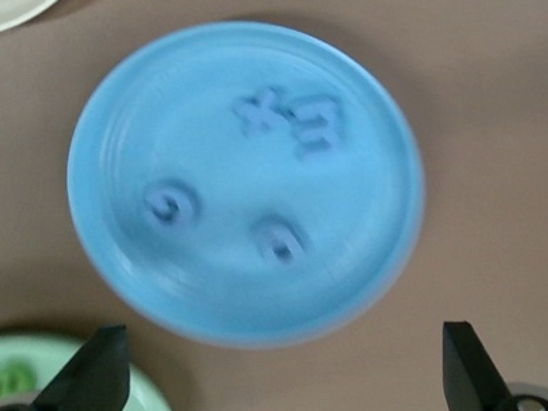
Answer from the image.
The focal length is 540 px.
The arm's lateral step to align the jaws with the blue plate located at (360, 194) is 0.036 metres to the right.
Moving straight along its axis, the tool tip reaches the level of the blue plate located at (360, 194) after 0.161 metres.
